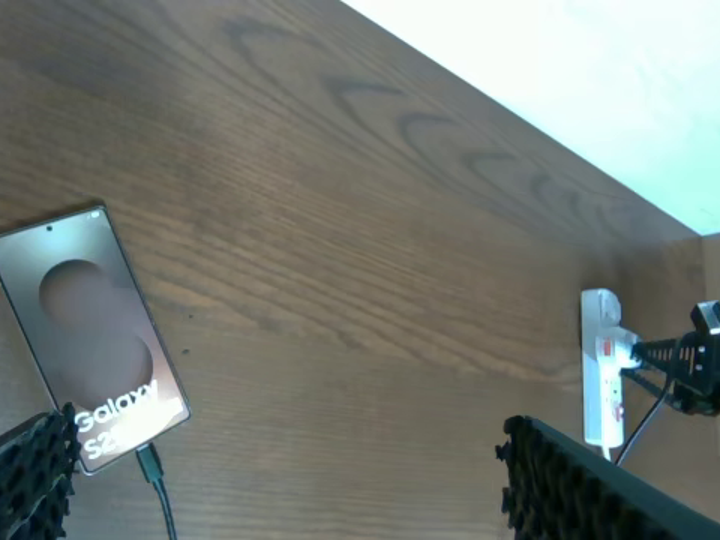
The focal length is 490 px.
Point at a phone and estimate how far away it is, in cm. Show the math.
Position in the image: (66, 276)
Edges: (43, 223), (139, 446)
Span in pixels = sqrt((139 - 43)^2 + (446 - 223)^2) = 243 px
Real span ≈ 16.1 cm
Distance = focal length * real span / span in pixels = 490 * 16.1 / 243 = 32.5 cm
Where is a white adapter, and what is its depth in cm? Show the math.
Position in the image: (609, 339)
Edges: (609, 291), (613, 447)
Span in pixels = sqrt((613 - 609)^2 + (447 - 291)^2) = 156 px
Real span ≈ 20.4 cm
Distance = focal length * real span / span in pixels = 490 * 20.4 / 156 = 64.1 cm
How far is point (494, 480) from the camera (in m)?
0.527
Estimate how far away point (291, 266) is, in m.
0.426
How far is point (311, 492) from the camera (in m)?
0.404
